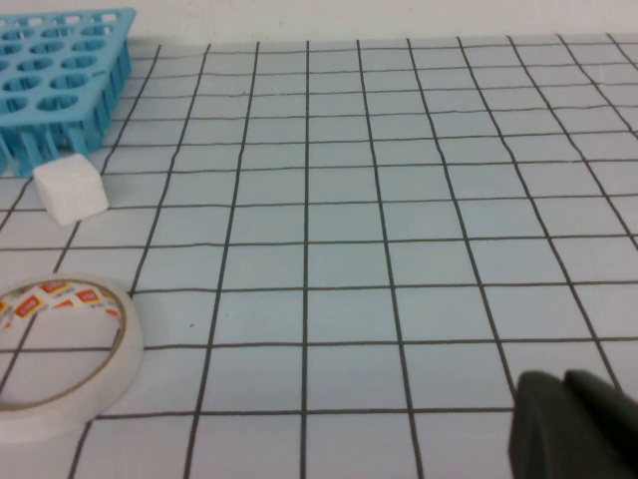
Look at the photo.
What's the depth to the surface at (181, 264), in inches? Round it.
About 13 inches
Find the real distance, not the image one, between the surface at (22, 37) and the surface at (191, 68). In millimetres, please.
About 128 millimetres
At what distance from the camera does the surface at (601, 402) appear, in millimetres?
About 98 millimetres
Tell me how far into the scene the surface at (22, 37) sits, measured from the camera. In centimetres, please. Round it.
About 46 centimetres
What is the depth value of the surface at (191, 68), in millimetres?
About 500 millimetres
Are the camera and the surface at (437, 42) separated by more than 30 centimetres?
Yes
